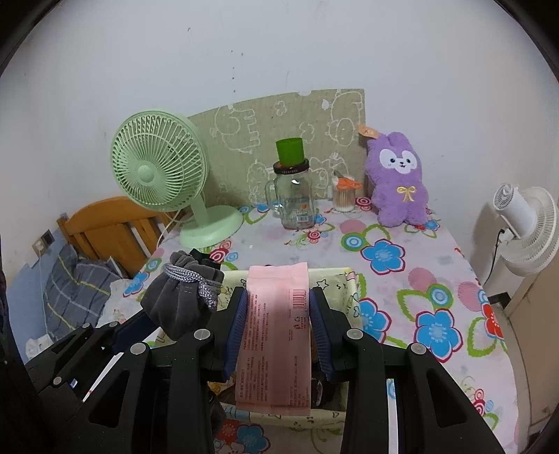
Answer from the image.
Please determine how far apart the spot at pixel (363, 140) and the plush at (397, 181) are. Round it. Around 15 cm.
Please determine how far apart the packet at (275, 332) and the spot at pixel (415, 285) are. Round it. Around 28 cm.
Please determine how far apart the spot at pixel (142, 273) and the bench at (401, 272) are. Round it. Around 54 cm.
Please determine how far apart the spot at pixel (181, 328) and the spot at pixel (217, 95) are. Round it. Around 52 cm.
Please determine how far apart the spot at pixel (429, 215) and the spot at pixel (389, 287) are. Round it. Around 26 cm.
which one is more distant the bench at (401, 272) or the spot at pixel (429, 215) The spot at pixel (429, 215).
